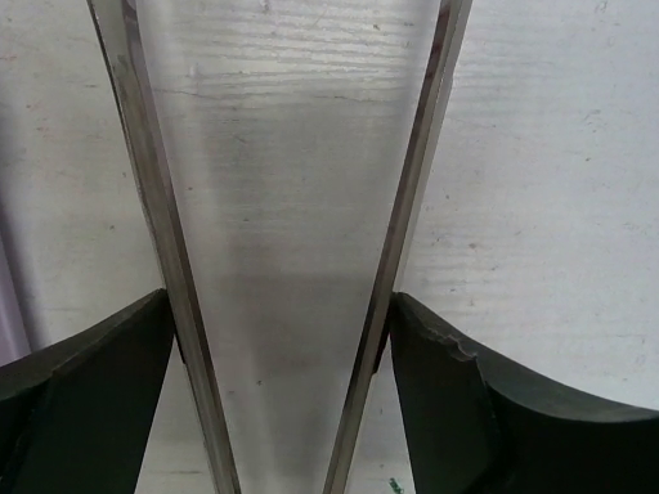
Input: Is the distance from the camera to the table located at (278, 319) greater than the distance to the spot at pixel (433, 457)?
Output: Yes
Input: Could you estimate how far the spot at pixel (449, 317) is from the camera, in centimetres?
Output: Approximately 16.9 cm
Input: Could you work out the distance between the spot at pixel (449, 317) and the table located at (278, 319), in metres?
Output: Approximately 0.057 m
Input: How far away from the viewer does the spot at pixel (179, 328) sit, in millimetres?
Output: Approximately 166 mm
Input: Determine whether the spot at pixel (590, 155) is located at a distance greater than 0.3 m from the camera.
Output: No
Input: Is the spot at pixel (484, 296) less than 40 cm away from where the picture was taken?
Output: Yes
